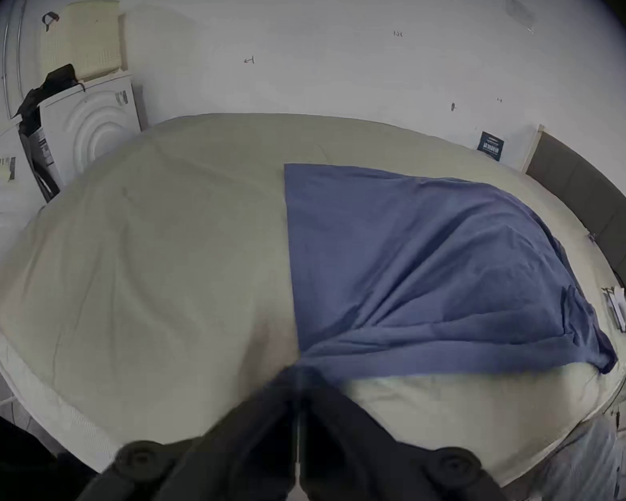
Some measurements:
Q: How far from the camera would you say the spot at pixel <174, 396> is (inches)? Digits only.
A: 5.1
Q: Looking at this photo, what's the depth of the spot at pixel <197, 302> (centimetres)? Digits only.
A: 19.5
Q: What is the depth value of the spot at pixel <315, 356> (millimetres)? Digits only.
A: 161
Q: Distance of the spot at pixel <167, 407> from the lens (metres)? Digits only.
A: 0.123
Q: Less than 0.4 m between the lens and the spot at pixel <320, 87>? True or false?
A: false
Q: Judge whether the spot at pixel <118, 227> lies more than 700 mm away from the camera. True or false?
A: false
